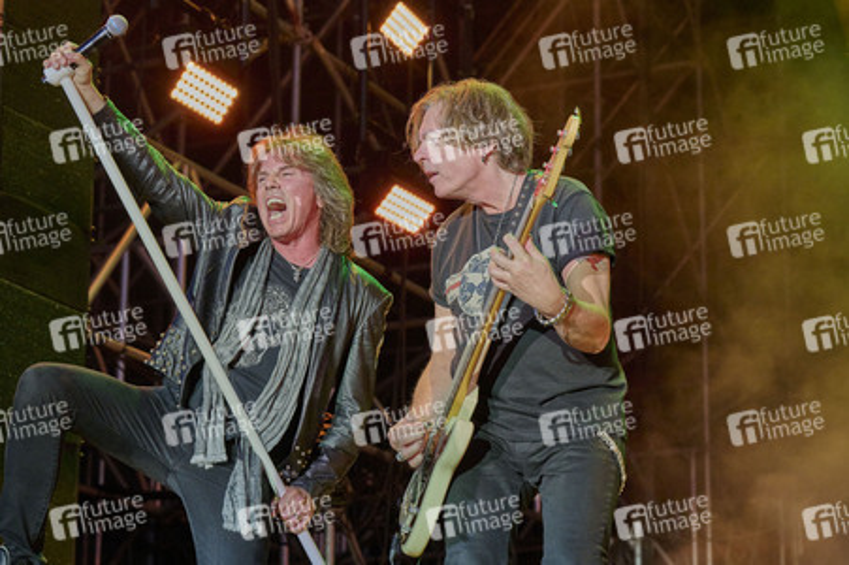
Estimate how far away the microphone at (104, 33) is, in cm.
505.0
